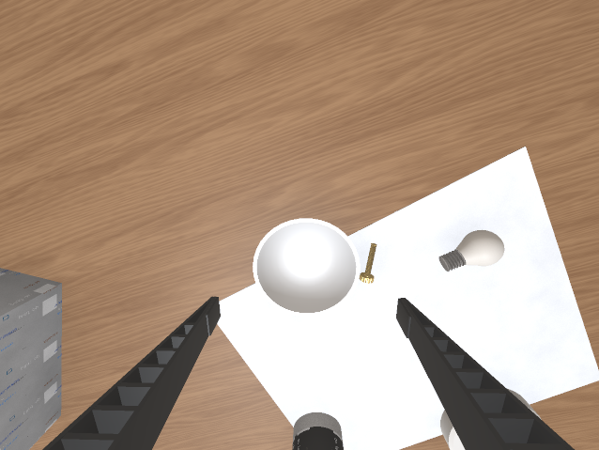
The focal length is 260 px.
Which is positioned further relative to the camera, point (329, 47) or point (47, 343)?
point (47, 343)

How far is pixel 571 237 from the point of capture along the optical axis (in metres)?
0.22

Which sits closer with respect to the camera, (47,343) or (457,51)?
(457,51)

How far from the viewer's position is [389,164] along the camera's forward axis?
0.21 meters

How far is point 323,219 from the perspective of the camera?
0.722 ft

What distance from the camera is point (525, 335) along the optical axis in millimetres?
243

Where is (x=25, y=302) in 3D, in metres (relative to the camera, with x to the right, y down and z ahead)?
(-0.223, 0.063, 0.214)

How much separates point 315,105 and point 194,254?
160mm

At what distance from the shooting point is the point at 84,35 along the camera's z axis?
18.9 cm

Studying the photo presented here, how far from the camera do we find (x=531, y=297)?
0.762 ft

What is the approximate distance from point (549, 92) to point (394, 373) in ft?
0.87

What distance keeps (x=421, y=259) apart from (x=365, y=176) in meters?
0.09

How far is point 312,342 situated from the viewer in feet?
0.83

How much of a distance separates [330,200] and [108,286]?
220mm

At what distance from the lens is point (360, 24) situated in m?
0.18

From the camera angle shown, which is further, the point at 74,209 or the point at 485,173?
the point at 74,209

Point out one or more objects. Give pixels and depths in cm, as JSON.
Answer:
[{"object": "bowl", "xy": [306, 267], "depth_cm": 22.7}, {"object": "bulb", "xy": [474, 251], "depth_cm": 19.8}, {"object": "bolt", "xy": [370, 260], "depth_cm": 22.0}]

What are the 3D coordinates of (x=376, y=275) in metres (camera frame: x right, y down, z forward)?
(0.068, 0.045, 0.232)
